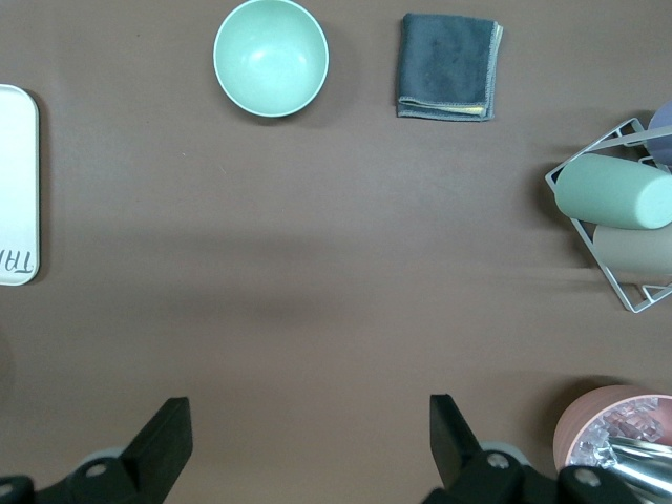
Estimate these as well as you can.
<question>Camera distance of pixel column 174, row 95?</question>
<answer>53.1 centimetres</answer>
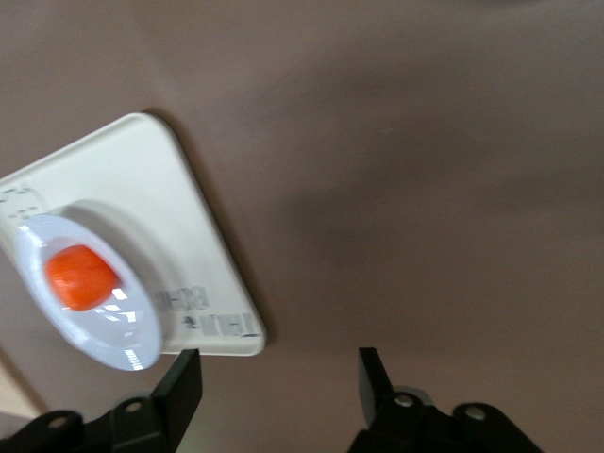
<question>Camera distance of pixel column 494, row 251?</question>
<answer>24.9 centimetres</answer>
